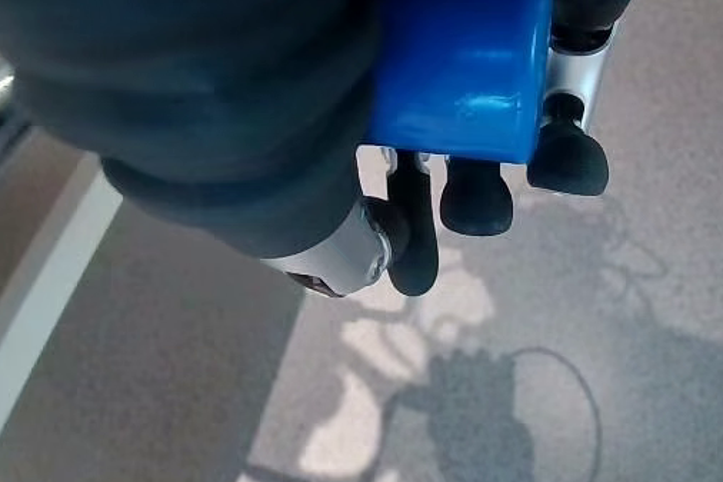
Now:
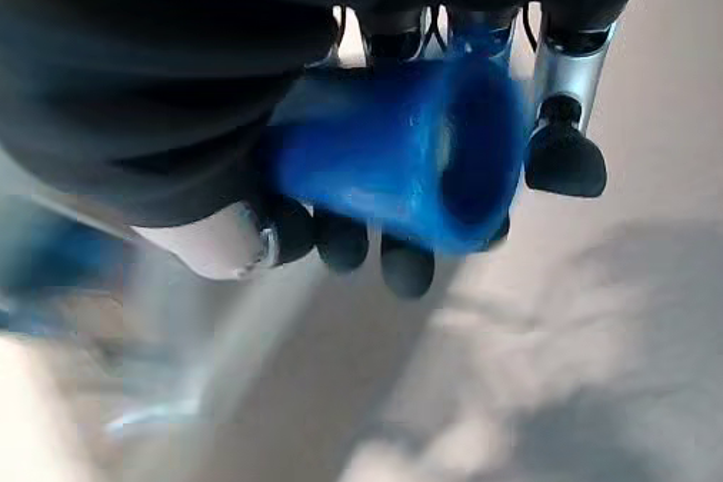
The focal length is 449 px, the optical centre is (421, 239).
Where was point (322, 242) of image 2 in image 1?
on the gripper
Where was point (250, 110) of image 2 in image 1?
on the gripper
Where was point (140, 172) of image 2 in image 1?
on the gripper
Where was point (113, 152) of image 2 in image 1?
on the gripper
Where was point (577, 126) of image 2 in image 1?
on the gripper
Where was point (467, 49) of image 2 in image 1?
moved
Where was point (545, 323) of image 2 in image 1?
hidden
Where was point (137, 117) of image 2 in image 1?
on the gripper
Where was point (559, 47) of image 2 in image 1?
on the gripper
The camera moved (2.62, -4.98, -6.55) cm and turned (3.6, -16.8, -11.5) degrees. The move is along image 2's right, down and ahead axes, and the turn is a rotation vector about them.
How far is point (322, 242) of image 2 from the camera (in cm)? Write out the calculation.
In image 1: it moves with the camera, so can't triangulate
Depth by eye ~ 12.6 cm
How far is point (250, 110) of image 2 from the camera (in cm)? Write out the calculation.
In image 1: it moves with the camera, so can't triangulate
Depth by eye ~ 6.3 cm
